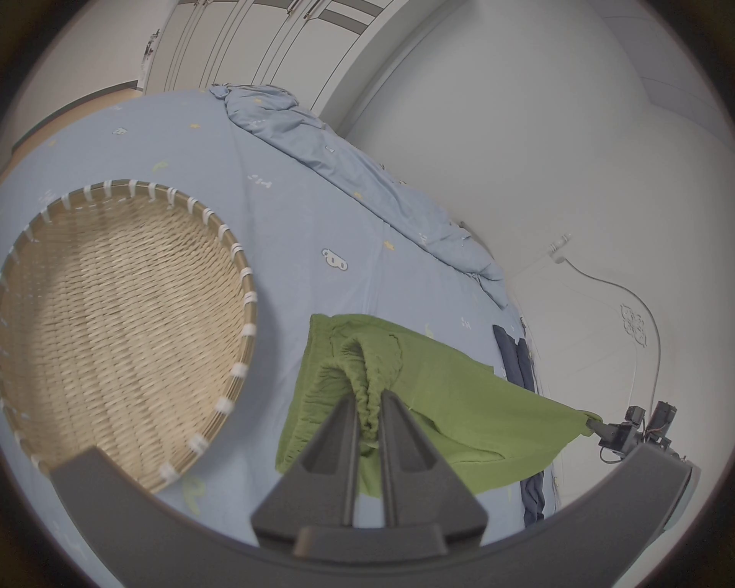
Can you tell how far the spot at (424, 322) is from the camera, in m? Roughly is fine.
0.40 meters
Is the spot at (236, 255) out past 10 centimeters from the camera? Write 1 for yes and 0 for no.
1
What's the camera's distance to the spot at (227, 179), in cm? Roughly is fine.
27 centimeters
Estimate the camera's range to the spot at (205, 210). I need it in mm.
154 millimeters
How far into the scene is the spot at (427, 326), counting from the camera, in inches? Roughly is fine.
16 inches
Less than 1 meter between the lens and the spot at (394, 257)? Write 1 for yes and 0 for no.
1
